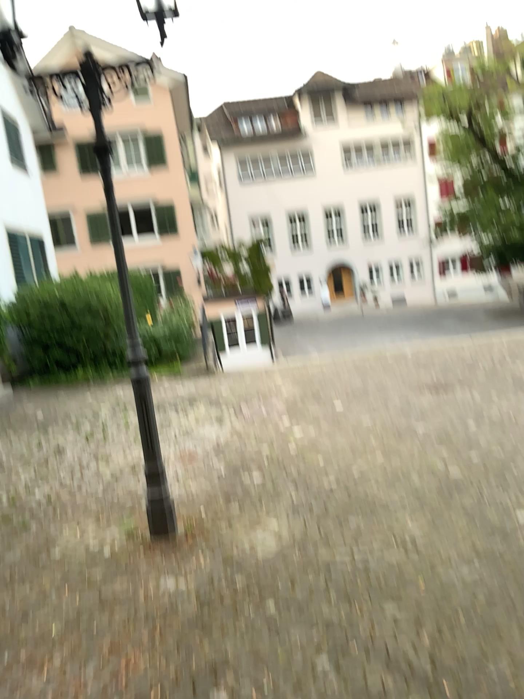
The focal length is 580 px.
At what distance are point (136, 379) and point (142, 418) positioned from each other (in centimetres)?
29

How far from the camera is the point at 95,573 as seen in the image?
356 cm

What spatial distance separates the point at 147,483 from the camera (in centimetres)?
392

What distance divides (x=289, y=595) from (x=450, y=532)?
46.5 inches

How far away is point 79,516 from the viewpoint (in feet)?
15.2

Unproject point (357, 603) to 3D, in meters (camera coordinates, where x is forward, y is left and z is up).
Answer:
(2.86, -0.46, -1.25)

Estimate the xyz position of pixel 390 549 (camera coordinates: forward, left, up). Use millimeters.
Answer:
(3453, -751, -1189)

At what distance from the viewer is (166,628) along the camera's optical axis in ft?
9.25

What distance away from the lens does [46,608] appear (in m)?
3.17

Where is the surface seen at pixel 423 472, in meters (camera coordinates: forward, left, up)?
(4.77, -1.31, -1.02)

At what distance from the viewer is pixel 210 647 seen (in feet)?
8.57

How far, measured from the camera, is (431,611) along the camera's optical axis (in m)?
2.72

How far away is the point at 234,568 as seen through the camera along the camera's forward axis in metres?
3.40

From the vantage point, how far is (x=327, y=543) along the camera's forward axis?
3.62 m
